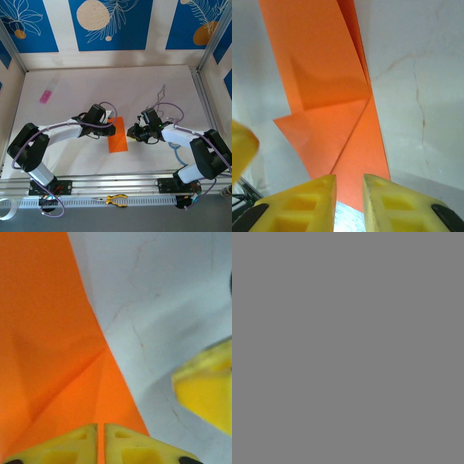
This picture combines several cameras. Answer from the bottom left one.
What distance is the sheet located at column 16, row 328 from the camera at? About 5.1 inches
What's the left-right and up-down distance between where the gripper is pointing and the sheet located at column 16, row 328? 1.9 inches left; 1.1 inches up
